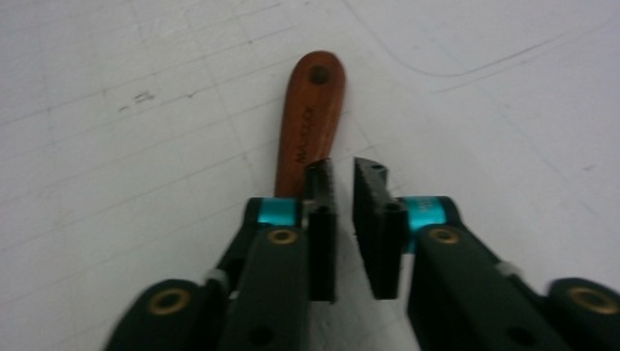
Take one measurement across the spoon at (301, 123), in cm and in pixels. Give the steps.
Actual size ≈ 2.0 cm
Opposite edges: (283, 121), (335, 129)
Size in pixels = √((335 − 283)² + (129 − 121)²) = 53 px
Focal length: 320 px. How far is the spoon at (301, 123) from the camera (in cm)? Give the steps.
Distance = focal length × actual size / size in pixels = 320 × 2.0 / 53 = 12.1 cm
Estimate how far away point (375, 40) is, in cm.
15.1
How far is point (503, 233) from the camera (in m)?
0.108
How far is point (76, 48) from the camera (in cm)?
15.2
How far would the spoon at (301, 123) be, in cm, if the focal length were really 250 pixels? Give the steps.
Distance = focal length × actual size / size in pixels = 250 × 2.0 / 53 = 9.4 cm
